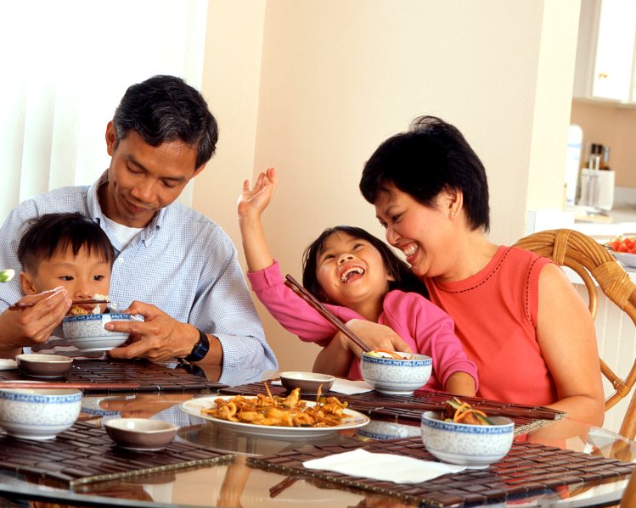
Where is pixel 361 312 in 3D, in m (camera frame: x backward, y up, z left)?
(-2.24, -0.13, -0.09)

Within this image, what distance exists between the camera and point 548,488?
1.18 metres

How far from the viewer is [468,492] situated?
111 centimetres

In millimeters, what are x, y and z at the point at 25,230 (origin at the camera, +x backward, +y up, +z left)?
(-2130, 49, 601)

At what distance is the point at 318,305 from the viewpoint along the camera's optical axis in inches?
74.0

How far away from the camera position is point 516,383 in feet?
6.63

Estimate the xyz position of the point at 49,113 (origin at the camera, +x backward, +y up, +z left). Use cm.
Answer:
(-241, 33, 62)

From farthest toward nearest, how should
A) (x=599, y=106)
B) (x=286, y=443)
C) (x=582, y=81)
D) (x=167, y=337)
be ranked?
(x=599, y=106) → (x=582, y=81) → (x=167, y=337) → (x=286, y=443)

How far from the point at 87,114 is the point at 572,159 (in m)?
2.79

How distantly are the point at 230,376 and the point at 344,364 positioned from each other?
341mm

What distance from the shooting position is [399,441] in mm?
1350

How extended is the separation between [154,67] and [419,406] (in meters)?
1.37

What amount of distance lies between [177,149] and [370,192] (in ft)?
1.35

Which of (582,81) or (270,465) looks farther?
(582,81)

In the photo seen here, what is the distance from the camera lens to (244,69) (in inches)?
117

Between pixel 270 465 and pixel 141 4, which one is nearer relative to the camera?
pixel 270 465

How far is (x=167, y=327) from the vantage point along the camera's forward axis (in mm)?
1877

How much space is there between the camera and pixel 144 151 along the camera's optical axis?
2.12 m

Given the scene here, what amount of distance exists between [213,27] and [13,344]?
52.2 inches

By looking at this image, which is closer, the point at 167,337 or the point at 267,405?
the point at 267,405

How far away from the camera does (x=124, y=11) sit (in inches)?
99.2

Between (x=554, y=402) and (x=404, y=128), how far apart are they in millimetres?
992

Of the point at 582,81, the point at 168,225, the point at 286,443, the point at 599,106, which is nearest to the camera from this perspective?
the point at 286,443
